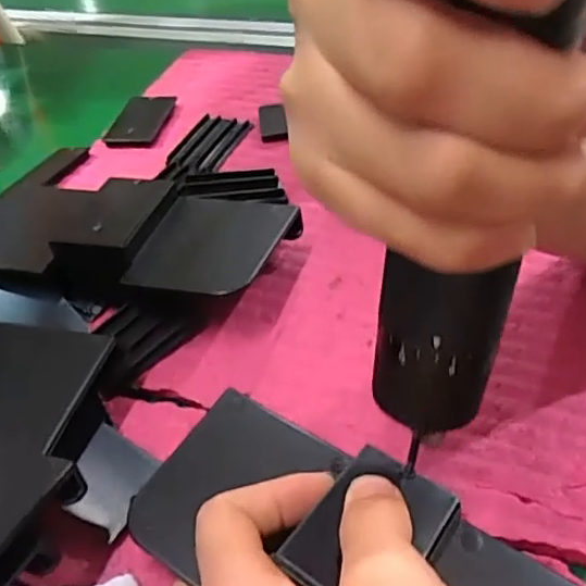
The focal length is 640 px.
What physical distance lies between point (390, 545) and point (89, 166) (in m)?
0.34

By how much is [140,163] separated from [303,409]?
8.78 inches

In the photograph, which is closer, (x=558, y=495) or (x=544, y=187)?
(x=544, y=187)

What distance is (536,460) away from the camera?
24.6 centimetres

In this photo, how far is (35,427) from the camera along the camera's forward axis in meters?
0.26

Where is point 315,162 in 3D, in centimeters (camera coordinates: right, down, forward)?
(0.5, -3.1, 15.5)

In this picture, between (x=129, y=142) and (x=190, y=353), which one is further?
(x=129, y=142)

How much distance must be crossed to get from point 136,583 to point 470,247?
0.17 m

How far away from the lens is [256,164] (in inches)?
15.80

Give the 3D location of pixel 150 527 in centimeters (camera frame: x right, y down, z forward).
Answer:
(-4.9, 8.1, 21.9)

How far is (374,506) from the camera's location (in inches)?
7.11

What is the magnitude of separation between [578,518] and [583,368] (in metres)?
0.07

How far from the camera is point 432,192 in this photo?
0.13 metres

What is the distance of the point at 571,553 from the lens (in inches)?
8.77

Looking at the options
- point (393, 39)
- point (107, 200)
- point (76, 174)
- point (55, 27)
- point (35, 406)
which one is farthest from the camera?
point (55, 27)

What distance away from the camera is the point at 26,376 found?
0.27m

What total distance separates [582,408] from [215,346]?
0.524ft

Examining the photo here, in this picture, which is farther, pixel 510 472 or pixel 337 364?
pixel 337 364

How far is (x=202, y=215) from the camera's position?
0.32 metres

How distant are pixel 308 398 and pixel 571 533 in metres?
0.11

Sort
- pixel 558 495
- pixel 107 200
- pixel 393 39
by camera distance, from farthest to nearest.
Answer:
pixel 107 200 > pixel 558 495 > pixel 393 39

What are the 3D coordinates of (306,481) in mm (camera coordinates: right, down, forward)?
(4, 63, 215)

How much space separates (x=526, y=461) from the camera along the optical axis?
0.25m
